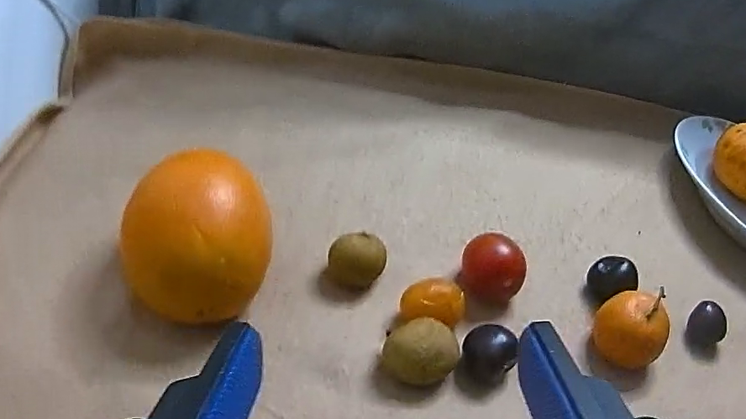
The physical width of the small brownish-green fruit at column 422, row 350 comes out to 3 centimetres.
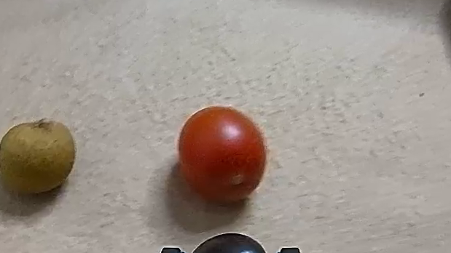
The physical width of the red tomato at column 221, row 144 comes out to 3 centimetres.
